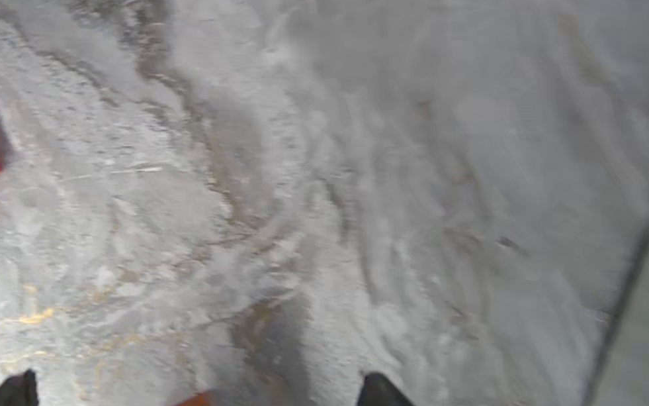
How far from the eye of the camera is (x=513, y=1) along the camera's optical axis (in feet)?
1.101

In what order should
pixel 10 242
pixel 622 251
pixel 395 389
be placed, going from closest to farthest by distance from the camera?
1. pixel 395 389
2. pixel 10 242
3. pixel 622 251

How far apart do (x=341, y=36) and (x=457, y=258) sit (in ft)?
0.505

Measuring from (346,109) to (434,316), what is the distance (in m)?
0.136

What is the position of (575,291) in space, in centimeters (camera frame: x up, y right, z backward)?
(-5.1, 15.8, -36.3)

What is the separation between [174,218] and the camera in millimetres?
254

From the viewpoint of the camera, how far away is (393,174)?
1.011 feet

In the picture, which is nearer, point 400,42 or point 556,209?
point 400,42

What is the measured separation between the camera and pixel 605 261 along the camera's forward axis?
37.0cm

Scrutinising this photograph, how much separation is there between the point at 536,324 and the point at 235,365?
0.202 metres

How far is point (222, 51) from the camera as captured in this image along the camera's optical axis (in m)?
0.259

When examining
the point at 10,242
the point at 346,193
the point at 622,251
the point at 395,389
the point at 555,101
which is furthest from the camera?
the point at 622,251

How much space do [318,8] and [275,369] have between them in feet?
0.692

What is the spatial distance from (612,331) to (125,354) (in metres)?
0.323

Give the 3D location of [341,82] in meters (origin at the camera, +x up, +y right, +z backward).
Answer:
(0.072, 0.009, -0.291)

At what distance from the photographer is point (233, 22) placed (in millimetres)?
261

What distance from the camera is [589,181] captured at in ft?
1.192

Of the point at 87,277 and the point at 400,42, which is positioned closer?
the point at 87,277

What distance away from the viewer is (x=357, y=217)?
0.984 ft

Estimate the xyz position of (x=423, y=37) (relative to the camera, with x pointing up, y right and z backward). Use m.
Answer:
(0.103, 0.061, -0.311)

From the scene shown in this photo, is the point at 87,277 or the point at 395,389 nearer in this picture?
the point at 395,389

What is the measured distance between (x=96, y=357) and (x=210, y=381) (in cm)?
6.9

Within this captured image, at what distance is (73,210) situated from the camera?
23.1 centimetres
